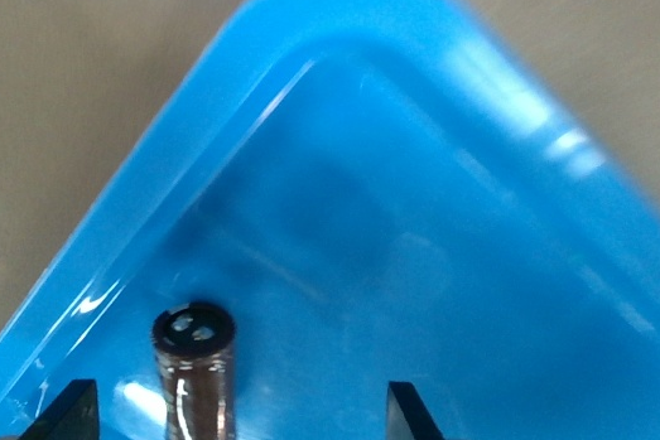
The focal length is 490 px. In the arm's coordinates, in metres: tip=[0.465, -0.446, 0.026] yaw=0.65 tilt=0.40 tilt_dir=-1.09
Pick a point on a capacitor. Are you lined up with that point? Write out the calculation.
Capacitor: at (196, 383)
Where the gripper would land: (250, 354)
Offset right in the picture ≈ -0.015 m
Offset up in the picture ≈ 0.009 m, ignoring height (the point only appears below the landing spot because of the viewpoint)
Picture right, in the arm's axes = (cos(yaw), sin(yaw)) = (cos(0.65), sin(0.65)) = (0.796, 0.605)
Picture up, in the arm's axes = (-sin(yaw), cos(yaw)) = (-0.605, 0.796)
Move = offset right × picture right + offset up × picture up = -0.015 × (0.796, 0.605) + 0.009 × (-0.605, 0.796) = (-0.017, -0.002) m
New position = tip + move = (0.465, -0.446) + (-0.017, -0.002) = (0.448, -0.448) m
Length of the move = √((-0.017)² + (-0.002)²) = 0.017 m
Lined up (within 0.02 m)? 0.017 < 0.02, so yes
